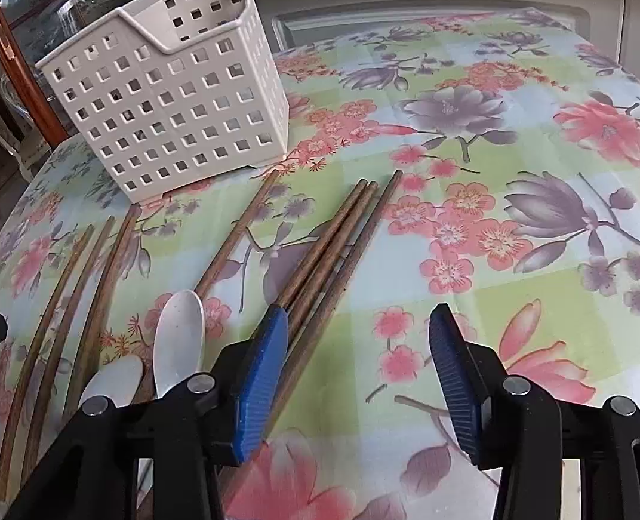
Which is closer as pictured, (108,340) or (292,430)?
(292,430)

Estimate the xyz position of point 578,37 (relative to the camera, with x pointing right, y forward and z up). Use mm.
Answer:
(291, 284, 249)

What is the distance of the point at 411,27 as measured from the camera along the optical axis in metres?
0.378

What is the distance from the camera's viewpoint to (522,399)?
0.228 feet

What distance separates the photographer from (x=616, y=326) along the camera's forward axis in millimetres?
122

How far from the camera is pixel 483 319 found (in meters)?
0.149

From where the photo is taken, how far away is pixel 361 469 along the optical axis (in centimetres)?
12.7

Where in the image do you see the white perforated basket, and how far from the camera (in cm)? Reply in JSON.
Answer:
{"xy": [170, 94], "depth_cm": 20.8}

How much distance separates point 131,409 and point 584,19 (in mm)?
687

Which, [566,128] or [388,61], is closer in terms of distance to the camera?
[566,128]

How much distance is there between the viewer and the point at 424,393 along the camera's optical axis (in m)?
0.139

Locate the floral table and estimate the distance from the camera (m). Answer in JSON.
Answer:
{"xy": [534, 201], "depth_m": 0.176}

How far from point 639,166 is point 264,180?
25.9cm

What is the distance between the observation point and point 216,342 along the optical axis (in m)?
0.182

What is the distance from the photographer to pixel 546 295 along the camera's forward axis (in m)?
0.144

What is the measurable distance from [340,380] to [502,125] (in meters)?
0.200

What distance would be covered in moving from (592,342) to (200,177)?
26.9 cm

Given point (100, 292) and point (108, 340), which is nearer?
point (108, 340)

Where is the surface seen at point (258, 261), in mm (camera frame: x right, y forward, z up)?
(-35, 209, -1)
